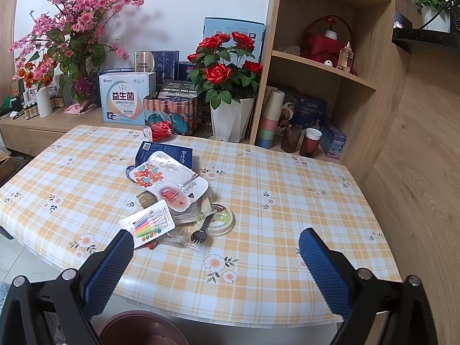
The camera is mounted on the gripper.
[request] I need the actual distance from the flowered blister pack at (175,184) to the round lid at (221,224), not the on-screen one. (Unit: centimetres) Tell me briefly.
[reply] Roughly 13.0 centimetres.
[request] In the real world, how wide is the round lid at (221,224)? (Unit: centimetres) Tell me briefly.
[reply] Roughly 4.7 centimetres.
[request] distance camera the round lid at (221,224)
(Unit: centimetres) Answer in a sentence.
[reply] It's 41.5 centimetres away.
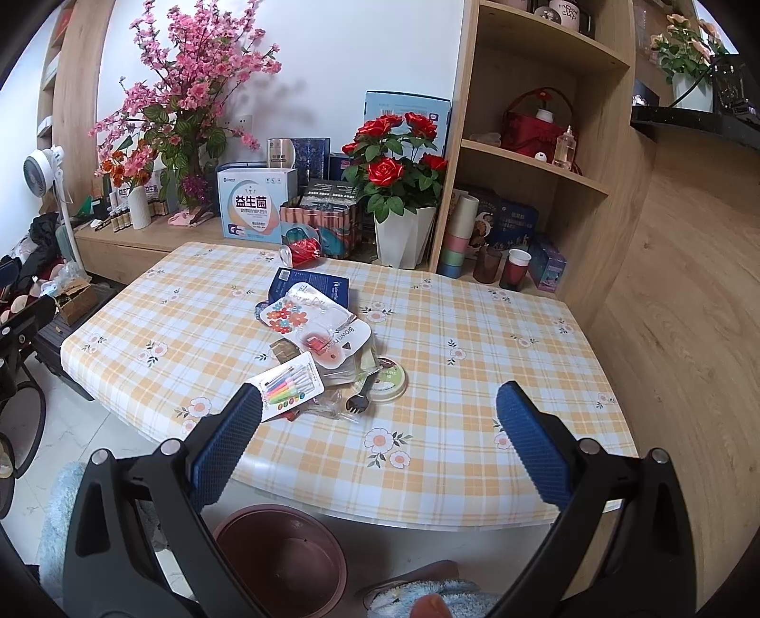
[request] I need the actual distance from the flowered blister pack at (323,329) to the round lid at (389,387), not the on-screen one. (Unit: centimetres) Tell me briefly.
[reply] Roughly 13.3 centimetres.
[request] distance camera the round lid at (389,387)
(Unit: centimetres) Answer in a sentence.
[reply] It's 41.8 centimetres away.
